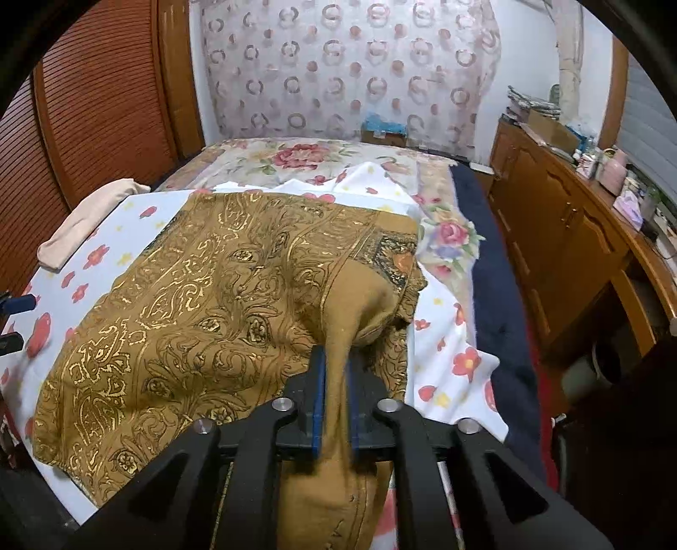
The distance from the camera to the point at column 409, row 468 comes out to 5.1 centimeters.
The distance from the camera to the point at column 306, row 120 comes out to 176.9 centimeters.
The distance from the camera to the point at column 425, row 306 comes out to 46.1 centimeters.
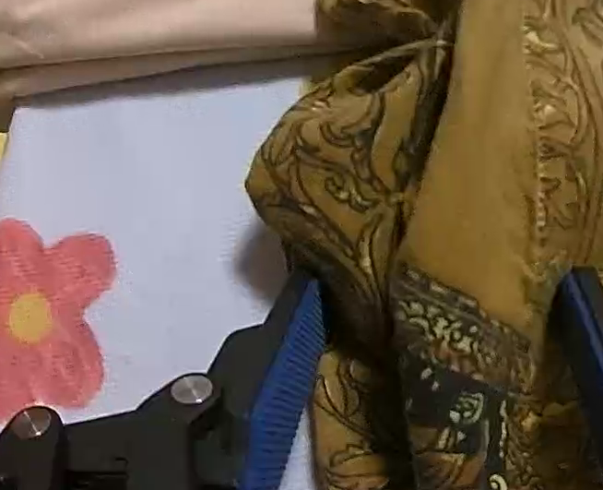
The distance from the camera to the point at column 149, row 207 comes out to 14.4 centimeters.
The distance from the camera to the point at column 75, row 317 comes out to 13.1 centimeters.
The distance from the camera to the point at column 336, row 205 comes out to 10.8 centimeters.
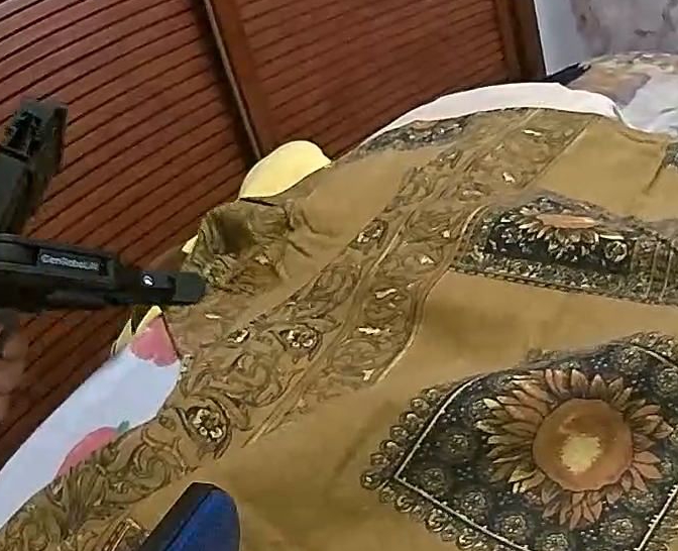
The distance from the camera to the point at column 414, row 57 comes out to 118.5 centimeters.
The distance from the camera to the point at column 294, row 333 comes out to 38.5 centimeters.
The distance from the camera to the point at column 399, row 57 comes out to 116.0 centimeters.
